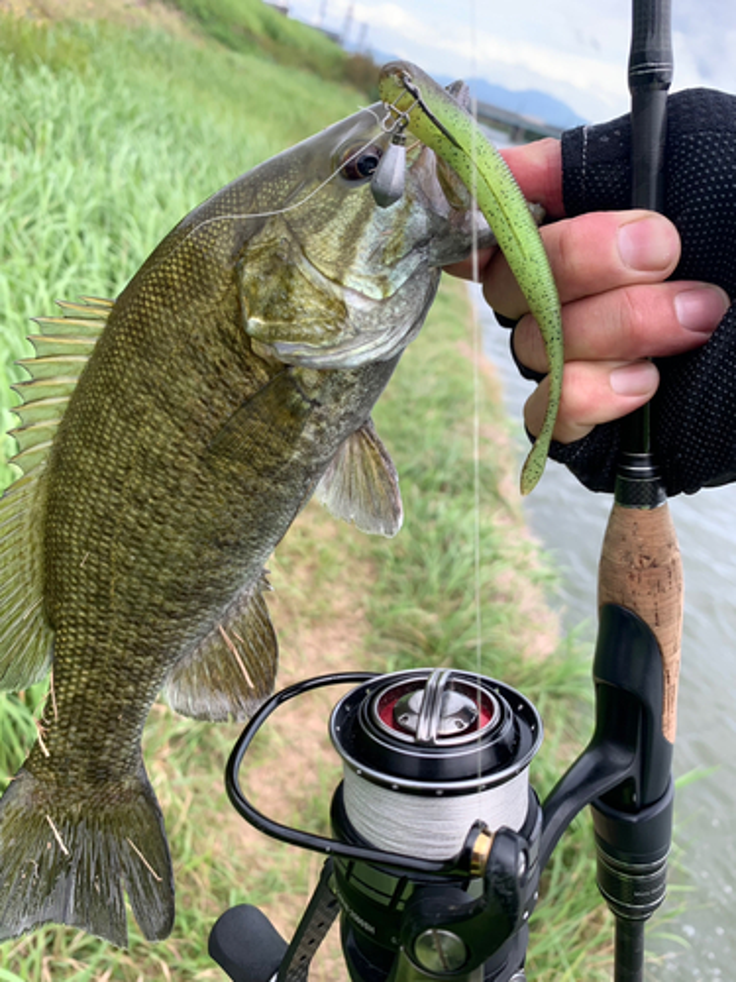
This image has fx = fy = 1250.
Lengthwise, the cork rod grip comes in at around 7 cm.
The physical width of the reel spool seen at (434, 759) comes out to 5 cm.
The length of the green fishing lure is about 10 cm.
